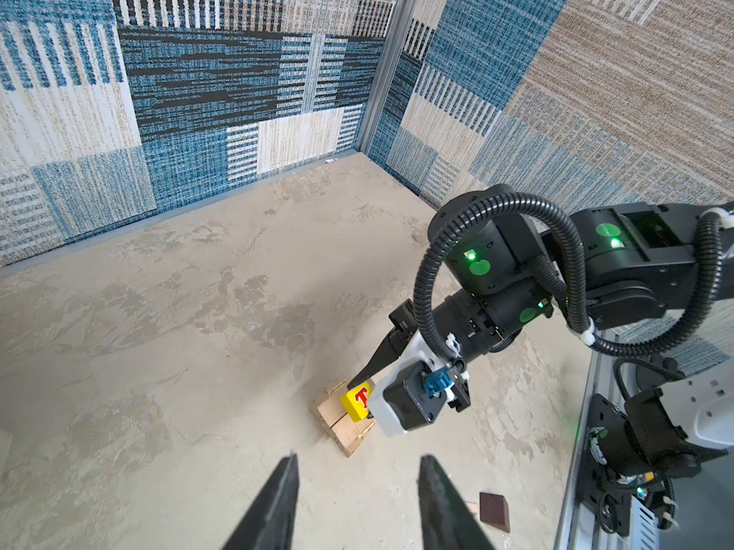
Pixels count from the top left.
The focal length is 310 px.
Query: Measure the straight-line distance from the surface at [454, 42] to the surface at [449, 437]. I need it in cm. Answer in JSON.
Result: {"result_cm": 71.1}
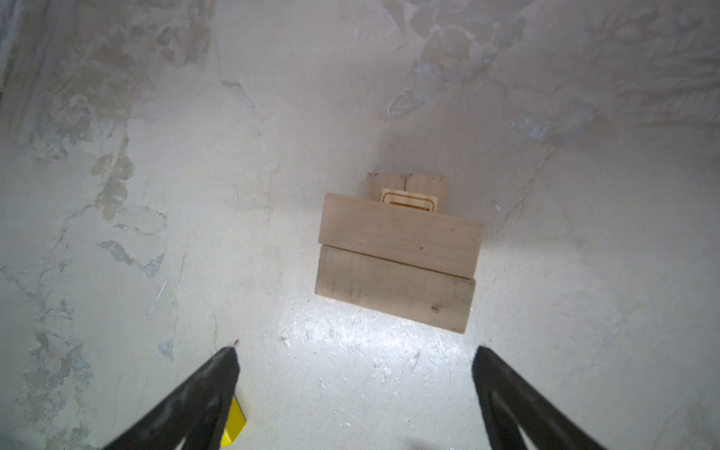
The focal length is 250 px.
Query: Measure the straight-line distance from the surface at [497, 21] to the surface at [223, 134]. I need it in cm. Answer in JSON.
Result: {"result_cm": 20.1}
